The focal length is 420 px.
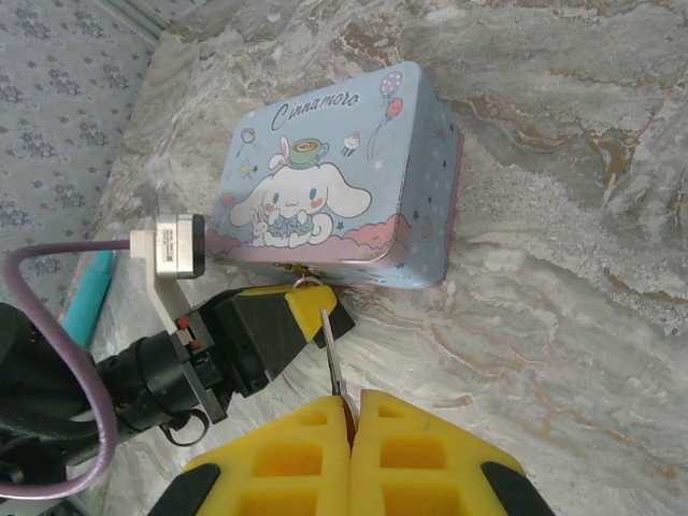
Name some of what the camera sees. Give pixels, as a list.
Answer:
- thin metal key (333,360)

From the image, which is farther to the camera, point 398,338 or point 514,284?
point 398,338

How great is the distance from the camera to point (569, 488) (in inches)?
8.11

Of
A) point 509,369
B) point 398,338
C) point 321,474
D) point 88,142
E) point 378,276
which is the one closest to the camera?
point 321,474

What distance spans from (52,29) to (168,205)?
411mm

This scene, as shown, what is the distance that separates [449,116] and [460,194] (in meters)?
0.053

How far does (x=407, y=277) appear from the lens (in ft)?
0.858

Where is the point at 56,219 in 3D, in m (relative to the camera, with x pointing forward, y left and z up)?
(0.679, 0.472, 0.063)

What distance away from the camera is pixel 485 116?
0.300 m

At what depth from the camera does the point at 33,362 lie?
20.7 cm

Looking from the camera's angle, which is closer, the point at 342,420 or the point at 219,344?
the point at 342,420

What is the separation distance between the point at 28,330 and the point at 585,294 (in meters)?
0.292

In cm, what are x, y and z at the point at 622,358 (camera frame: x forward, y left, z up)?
(20.9, -13.9, -5.0)

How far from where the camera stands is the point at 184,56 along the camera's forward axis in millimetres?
660

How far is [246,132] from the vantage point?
1.111 feet

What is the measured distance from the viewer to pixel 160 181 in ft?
1.887

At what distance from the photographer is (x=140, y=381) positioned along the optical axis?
9.99 inches

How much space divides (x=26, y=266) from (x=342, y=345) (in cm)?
59.9
